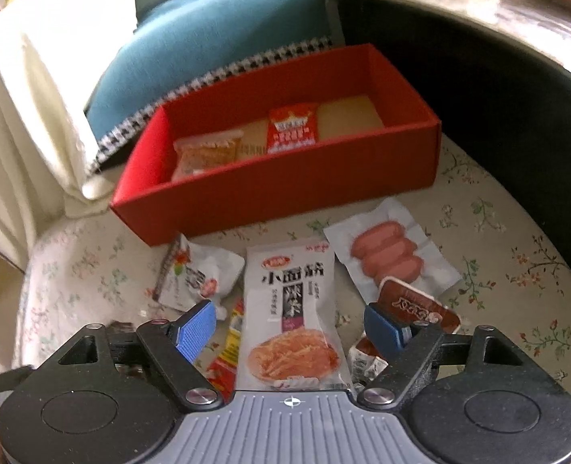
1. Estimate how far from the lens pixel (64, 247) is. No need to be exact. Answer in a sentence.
The camera is 346 mm from pixel (64, 247).
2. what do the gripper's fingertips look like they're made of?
the blue tips look like they're made of soft rubber or silicone.
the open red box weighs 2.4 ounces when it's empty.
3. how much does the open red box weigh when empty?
it weighs 2.4 ounces when empty.
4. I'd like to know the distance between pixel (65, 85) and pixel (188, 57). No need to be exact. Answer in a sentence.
I get 166 mm.
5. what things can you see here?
an open box, several small packets, a blue cushion, patterned fabric and a gripper
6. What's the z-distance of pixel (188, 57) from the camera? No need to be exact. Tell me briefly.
Approximately 324 mm.
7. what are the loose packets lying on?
they're lying on a cream-coloured fabric with a small floral print.
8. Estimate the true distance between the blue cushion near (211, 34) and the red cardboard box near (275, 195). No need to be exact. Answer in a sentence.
The distance is about 253 mm.
